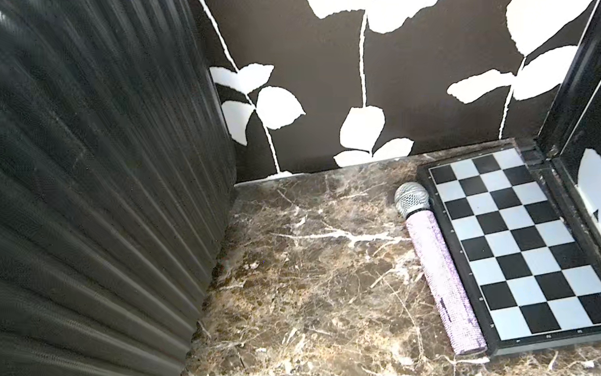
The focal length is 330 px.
The camera's distance to the spot at pixel (x=297, y=144) comes out to 59.5 centimetres.
The z-distance from the camera to the spot at pixel (x=595, y=97) is 49.5 centimetres.
Seen from the camera, of the spot at pixel (x=171, y=80) and the spot at pixel (x=203, y=206) the further one is the spot at pixel (x=203, y=206).
